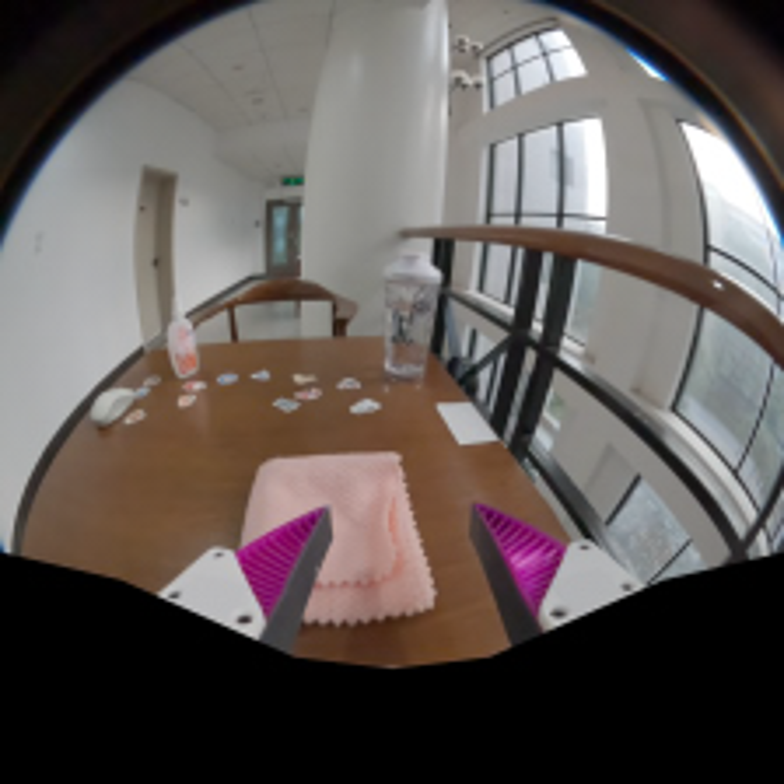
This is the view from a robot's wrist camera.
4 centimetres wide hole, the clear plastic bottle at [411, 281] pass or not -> no
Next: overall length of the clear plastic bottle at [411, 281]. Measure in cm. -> Maybe 19.8 centimetres.
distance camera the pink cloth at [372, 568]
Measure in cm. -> Roughly 20.1 centimetres from the viewpoint.
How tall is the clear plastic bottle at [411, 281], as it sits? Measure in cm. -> It stands 20.2 centimetres high.
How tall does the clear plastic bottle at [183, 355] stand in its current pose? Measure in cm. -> It's 12.3 centimetres tall.
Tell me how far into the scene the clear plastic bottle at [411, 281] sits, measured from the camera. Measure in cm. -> The depth is 42.8 centimetres.
